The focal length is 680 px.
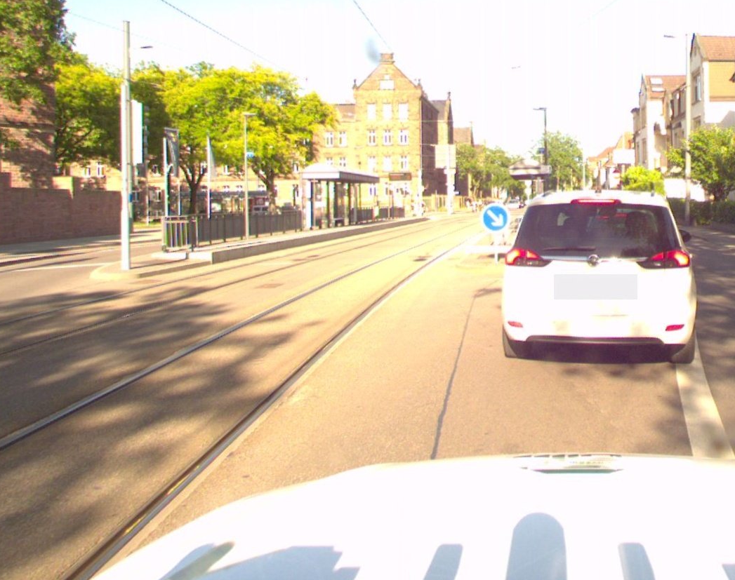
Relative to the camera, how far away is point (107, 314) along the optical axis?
37.3ft

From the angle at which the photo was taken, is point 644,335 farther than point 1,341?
No

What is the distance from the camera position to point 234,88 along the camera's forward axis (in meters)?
55.7

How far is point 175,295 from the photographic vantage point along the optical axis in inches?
519

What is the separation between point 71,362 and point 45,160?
39.8 meters

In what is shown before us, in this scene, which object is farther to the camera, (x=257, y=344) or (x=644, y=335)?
(x=257, y=344)

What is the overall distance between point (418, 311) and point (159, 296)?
5.38 metres

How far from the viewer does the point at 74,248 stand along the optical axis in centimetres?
2885

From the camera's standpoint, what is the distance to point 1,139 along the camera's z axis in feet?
124

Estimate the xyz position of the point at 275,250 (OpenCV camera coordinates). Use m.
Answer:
(-2.60, -1.34, 23.67)

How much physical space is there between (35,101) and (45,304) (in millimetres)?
27350

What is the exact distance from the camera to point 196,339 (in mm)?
8826

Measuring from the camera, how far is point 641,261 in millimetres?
5493

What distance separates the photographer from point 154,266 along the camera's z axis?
1795 centimetres

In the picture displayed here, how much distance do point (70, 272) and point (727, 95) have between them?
139 feet

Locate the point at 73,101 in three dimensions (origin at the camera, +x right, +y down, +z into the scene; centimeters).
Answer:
(-2652, -1827, 7344)

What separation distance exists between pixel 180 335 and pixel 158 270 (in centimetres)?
844

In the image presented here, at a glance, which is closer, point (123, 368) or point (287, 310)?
point (123, 368)

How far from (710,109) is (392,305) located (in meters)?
42.5

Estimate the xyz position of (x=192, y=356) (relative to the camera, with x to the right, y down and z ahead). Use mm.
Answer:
(-1612, 619, 7821)

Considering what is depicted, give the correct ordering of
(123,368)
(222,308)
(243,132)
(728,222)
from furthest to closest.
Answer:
(243,132) → (728,222) → (222,308) → (123,368)

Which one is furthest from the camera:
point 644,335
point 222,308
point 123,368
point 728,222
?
point 728,222

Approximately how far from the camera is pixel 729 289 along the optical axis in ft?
34.5
